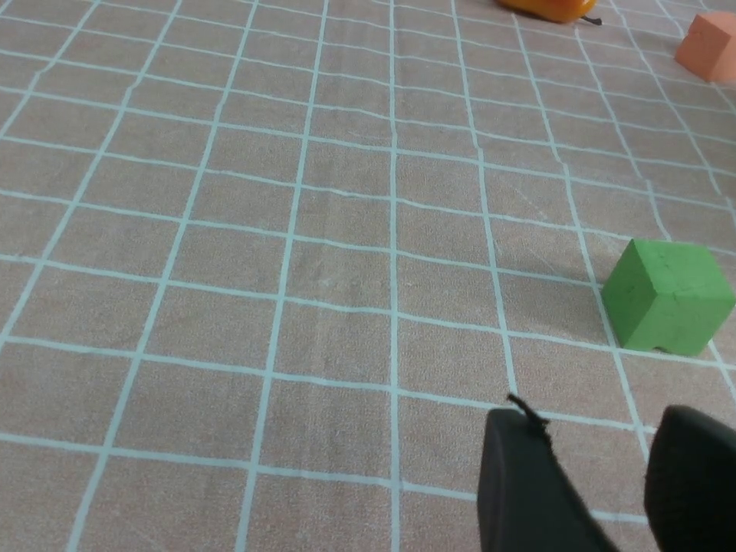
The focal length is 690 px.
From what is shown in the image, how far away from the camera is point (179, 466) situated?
253mm

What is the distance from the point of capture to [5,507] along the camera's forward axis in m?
0.229

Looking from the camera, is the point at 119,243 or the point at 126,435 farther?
the point at 119,243

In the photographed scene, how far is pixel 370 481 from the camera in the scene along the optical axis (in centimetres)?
26.6

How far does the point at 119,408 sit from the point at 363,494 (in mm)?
100

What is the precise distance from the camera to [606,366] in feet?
1.109

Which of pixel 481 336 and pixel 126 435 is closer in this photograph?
pixel 126 435

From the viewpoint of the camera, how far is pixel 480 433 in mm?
293

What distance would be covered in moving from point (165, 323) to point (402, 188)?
170 mm

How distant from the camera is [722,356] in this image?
14.19 inches

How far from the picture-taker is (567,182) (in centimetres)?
45.0

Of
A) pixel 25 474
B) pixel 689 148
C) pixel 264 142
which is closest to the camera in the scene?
pixel 25 474

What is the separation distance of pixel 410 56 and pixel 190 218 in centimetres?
26.0

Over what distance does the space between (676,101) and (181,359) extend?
0.460 metres

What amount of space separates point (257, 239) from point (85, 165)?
0.344 feet

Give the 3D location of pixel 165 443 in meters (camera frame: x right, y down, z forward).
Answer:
(-0.077, 0.064, 0.259)

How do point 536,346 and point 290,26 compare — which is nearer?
point 536,346

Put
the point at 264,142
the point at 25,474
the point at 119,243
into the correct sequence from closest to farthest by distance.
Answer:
1. the point at 25,474
2. the point at 119,243
3. the point at 264,142

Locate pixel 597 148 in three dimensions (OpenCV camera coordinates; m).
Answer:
(0.157, -0.088, 0.489)

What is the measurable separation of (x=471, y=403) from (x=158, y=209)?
18.4cm

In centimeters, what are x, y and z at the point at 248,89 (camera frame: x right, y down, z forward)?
(-7.9, -12.3, 45.2)

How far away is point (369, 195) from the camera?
398mm

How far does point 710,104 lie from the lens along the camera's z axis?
57.5 centimetres
